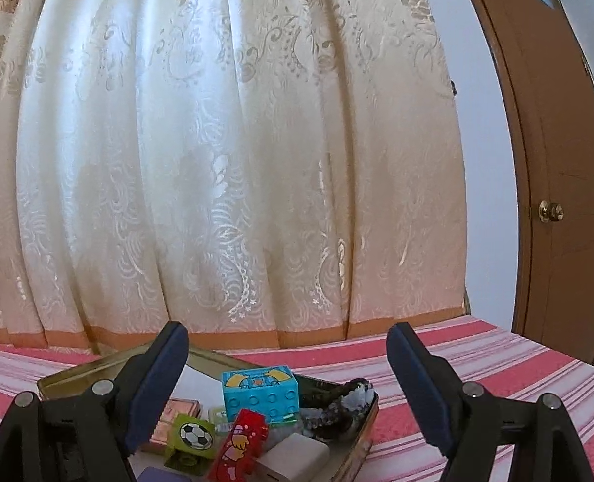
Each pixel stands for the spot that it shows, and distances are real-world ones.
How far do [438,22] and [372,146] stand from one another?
19.49 inches

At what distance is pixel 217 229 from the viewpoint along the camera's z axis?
403mm

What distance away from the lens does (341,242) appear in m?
0.449

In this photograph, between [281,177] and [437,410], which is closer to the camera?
[437,410]

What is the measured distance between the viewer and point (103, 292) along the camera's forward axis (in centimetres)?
39.2

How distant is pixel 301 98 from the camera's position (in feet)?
1.339

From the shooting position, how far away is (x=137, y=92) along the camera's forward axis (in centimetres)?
37.2

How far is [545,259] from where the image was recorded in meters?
0.594

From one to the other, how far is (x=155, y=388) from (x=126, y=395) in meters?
0.012

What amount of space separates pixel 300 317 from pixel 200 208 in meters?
0.218

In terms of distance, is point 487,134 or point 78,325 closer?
point 78,325

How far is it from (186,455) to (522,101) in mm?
937

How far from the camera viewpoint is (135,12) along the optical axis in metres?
0.350

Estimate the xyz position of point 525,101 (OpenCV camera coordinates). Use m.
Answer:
(0.596, -0.361, 0.557)

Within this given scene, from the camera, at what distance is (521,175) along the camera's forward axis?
0.601 meters

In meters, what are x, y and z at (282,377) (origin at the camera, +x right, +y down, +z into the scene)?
(-0.012, 0.119, 0.245)

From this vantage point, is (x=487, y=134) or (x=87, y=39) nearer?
(x=87, y=39)

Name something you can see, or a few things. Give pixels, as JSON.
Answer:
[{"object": "brown door", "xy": [550, 151]}]
